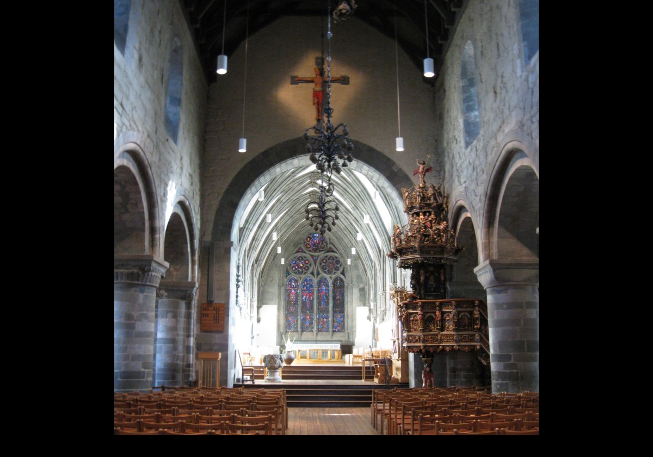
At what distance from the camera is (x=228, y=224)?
16.9 metres

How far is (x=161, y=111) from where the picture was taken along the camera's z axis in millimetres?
12367

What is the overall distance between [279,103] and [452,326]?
785 cm

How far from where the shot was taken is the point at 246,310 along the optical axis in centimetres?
2855

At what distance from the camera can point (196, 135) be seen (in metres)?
16.2

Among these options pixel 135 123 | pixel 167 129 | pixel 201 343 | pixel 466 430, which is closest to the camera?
pixel 466 430

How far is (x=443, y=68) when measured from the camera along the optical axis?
16422mm

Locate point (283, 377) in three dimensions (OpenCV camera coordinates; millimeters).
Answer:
(-1568, 5414, 22953)

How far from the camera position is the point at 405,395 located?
972 centimetres

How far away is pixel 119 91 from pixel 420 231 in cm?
728

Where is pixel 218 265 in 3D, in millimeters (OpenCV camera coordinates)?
(-2867, 990, 16812)

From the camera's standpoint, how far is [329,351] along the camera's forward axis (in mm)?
33031

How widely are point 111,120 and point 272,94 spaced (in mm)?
14473

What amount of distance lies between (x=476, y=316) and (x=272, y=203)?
1431cm

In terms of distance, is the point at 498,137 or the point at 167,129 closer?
the point at 498,137

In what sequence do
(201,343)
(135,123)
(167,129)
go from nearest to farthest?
1. (135,123)
2. (167,129)
3. (201,343)

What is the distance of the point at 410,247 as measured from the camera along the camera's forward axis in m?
14.3

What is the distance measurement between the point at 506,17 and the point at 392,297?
8987 millimetres

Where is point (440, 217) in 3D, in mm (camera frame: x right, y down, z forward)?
(2756, -270, 15312)

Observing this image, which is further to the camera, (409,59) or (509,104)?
(409,59)

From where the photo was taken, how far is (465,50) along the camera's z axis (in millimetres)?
14156

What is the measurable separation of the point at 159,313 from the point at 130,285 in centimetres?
425

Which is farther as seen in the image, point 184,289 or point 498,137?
point 184,289
